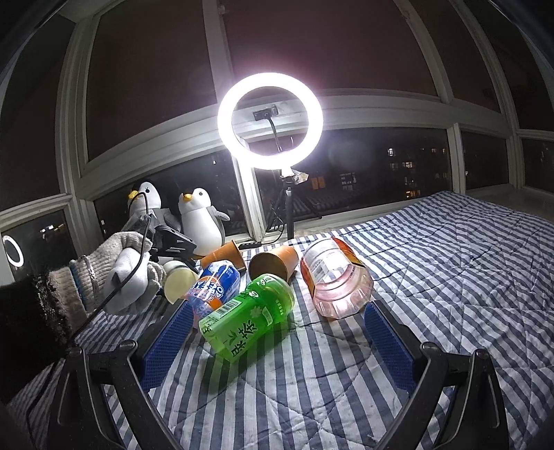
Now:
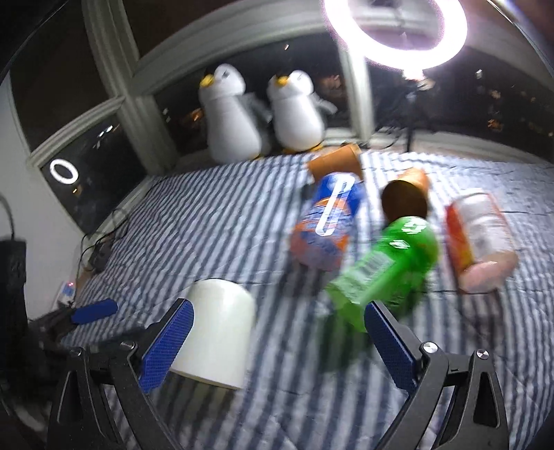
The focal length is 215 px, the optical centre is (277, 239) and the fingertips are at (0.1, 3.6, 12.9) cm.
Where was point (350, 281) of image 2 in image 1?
[209, 318]
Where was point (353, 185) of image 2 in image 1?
[230, 266]
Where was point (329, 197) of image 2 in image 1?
[208, 275]
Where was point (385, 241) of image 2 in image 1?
[242, 293]
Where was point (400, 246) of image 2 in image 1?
[252, 294]
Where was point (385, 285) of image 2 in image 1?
[233, 317]
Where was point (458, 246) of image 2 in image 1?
[308, 284]
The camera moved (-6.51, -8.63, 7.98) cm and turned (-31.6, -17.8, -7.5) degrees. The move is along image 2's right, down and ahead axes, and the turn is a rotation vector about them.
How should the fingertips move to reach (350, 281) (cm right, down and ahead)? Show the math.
Match in image 1: (209, 318)
Lens distortion: small
Corrected for the turn = (209, 318) rotated by (31.6, 17.8, 7.5) degrees = (279, 190)
Parallax in y = 190 - 281 = -91 px
Pixels from centre = 190 - 239 = -49 px
Depth = (focal length * move down - pixels from centre * move ahead) / parallax = (215 * (-8.63) - (-49) * 7.98) / (-91) = (-1855.45 - (-391.02)) / (-91) = -1464.43 / (-91) = 16.1 cm
Right of the camera: about 5.8 cm
Down from the camera: about 3.3 cm
Offset = (right, down, depth) - fingertips = (5.8, 3.3, 16.1) - (0.1, 3.6, 12.9) = (5.7, -0.3, 3.2) cm
Would closing now pinch that exact spot? no
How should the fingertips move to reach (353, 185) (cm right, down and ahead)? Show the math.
Match in image 1: (230, 266)
Lens distortion: too large to triangulate
Depth by eye: about 25.8 cm
Right of the camera: about 9.8 cm
Down from the camera: about -7.0 cm
Offset = (right, down, depth) - fingertips = (9.8, -7.0, 25.8) - (0.1, 3.6, 12.9) = (9.7, -10.6, 12.9) cm
Would closing now pinch that exact spot? no
